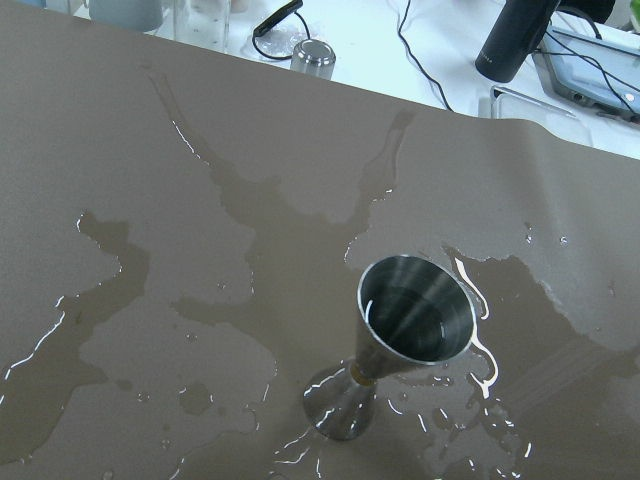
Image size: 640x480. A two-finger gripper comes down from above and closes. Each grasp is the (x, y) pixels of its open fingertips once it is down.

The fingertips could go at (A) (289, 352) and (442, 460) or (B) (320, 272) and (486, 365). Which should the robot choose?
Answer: B

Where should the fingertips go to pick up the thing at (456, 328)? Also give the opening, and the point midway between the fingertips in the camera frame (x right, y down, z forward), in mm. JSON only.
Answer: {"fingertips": [[327, 290], [461, 393]], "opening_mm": 70, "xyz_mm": [30, 42, 199]}

